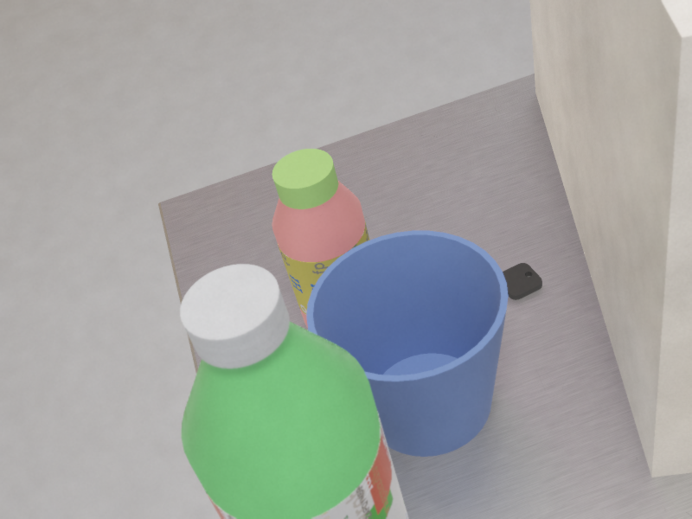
**Question:** what is distance between the cup at (416, 329) and point (179, 150)
In cm, please.
**Answer:** approx. 174.4 centimeters

**Question:** Does the key at (522, 281) lie beyond 20 centimeters of the camera? Answer yes or no.
**Answer:** yes

**Question:** is the camera less than 20 centimeters away from point (233, 267)
Answer yes or no.
**Answer:** no

**Question:** What distance separates point (260, 171) from the camera? In cm, please.
**Answer:** approx. 60.7 centimeters

**Question:** Could you estimate how much farther the cup at (416, 329) is from the camera than the bottle at (279, 411)? In cm, please.
**Answer:** approx. 18.2 centimeters

